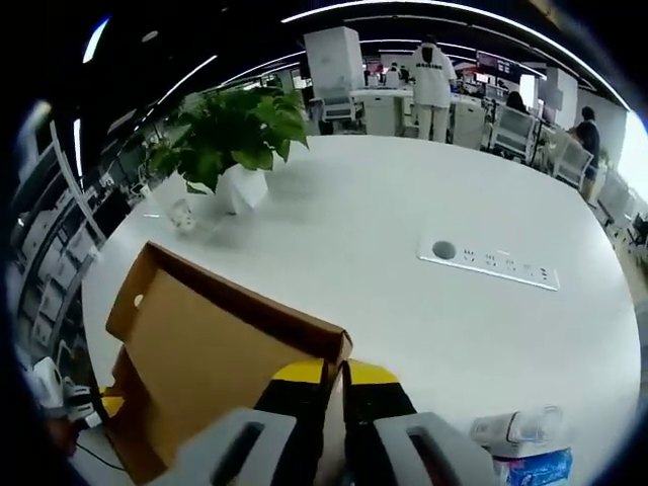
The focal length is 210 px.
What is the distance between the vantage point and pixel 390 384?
0.254 ft

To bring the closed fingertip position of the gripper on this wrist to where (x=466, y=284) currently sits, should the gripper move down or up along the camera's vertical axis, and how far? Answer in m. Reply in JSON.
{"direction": "up", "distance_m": 0.022}

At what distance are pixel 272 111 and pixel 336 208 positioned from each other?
24.6 centimetres

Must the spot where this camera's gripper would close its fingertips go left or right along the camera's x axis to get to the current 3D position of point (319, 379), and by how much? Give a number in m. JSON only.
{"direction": "left", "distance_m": 0.018}

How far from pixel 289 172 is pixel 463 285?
552 mm

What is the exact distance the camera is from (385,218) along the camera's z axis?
39.3cm

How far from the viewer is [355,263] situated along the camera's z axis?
13.03 inches

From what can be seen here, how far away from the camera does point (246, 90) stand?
0.991 feet

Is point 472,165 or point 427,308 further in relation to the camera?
point 472,165

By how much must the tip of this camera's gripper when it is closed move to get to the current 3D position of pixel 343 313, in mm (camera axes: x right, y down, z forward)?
(0, 13, 151)

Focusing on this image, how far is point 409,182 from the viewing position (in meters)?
0.471

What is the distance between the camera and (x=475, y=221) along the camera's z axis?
0.357 m

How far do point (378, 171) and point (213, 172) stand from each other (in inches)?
15.79

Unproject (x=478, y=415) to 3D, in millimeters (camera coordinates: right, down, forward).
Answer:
(164, 177, 156)

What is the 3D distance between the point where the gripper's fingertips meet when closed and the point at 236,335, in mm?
100

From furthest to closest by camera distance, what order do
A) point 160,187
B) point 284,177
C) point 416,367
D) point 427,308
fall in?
1. point 160,187
2. point 284,177
3. point 427,308
4. point 416,367

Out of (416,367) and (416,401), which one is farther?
(416,367)

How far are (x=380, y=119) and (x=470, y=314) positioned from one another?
2.910 meters

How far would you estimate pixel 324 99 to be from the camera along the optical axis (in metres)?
2.355

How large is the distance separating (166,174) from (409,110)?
10.490ft

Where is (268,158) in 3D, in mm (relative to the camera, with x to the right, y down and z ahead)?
(-141, -219, 401)

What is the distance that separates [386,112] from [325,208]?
266.1 centimetres

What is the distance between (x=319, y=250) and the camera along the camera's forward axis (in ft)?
1.187

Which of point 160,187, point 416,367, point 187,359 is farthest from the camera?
point 160,187

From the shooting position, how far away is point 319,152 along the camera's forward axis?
2.233 feet

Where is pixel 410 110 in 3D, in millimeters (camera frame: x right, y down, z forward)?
(1027, -2066, 2265)

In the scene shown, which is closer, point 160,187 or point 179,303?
point 179,303
